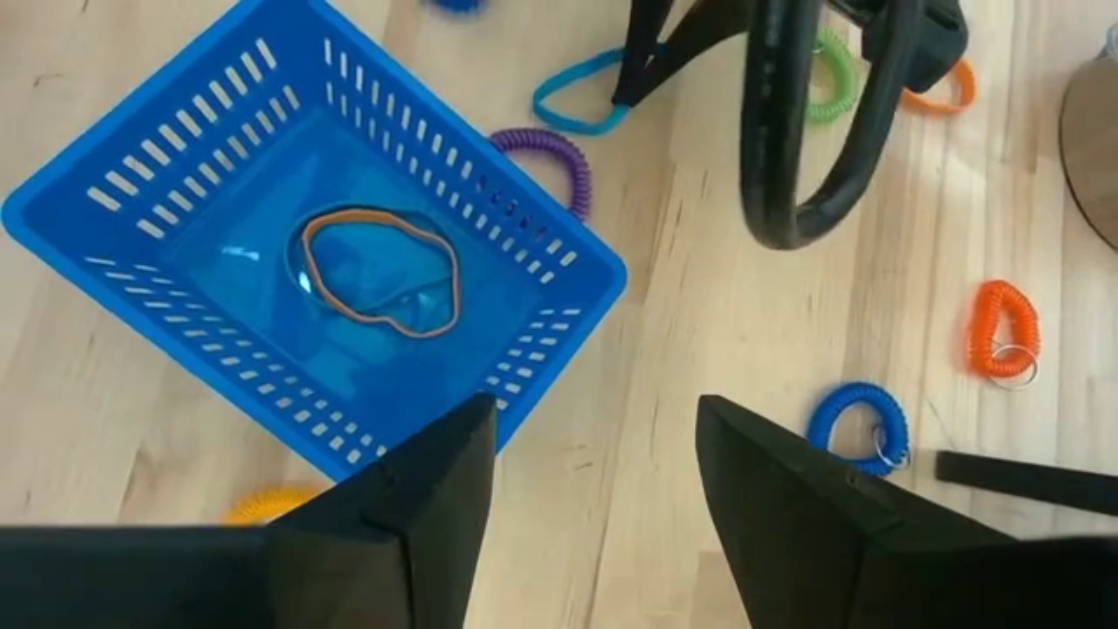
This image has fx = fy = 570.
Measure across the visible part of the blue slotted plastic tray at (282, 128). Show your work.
Real size ~ 15.3 cm
Edges: (134, 93), (535, 402)
Apparent size = sqrt((535 - 134)**2 + (402 - 93)**2) = 506 px
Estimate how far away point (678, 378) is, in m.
0.261
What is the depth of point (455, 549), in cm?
7.5
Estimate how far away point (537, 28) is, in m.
0.263
